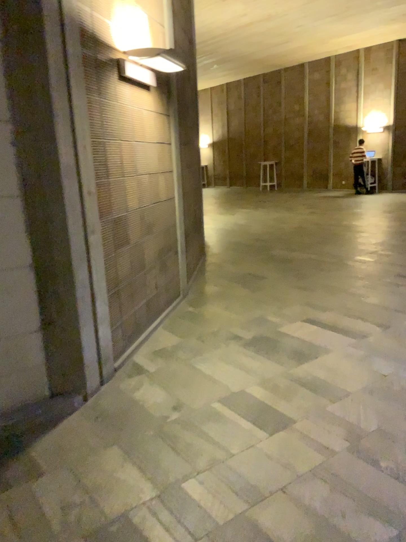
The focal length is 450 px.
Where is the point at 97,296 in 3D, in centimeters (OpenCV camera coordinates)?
(-68, 20, 294)

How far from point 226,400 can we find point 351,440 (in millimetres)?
755

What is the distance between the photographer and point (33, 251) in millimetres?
2574

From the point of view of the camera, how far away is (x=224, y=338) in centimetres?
367

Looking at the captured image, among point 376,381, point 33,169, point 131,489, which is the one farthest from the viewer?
point 376,381

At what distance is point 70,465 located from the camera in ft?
7.18

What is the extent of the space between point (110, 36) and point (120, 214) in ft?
3.82

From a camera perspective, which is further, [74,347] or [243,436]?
[74,347]

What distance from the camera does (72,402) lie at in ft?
8.87

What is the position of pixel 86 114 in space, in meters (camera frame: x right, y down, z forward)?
(-0.70, -0.91, 2.75)

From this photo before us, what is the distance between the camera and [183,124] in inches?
191

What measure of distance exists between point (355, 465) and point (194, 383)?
116 cm

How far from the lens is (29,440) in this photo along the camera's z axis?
94.8 inches

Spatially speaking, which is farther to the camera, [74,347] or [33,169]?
[74,347]

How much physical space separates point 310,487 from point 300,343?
62.6 inches

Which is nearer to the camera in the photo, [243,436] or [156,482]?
[156,482]

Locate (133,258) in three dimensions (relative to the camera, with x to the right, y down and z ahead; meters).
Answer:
(-0.53, -0.05, 3.47)

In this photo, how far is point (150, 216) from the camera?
3852 millimetres

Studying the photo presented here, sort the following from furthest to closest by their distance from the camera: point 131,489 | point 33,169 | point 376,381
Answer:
point 376,381
point 33,169
point 131,489

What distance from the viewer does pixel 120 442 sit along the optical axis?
2348 millimetres

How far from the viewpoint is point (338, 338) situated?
11.6 ft

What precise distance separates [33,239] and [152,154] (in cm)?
166

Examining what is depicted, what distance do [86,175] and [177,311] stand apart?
1.98 meters
